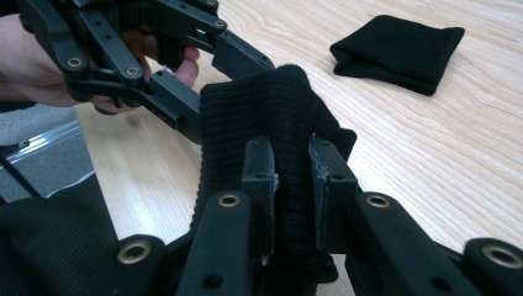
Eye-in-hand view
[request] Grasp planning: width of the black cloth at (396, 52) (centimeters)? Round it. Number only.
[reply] 9
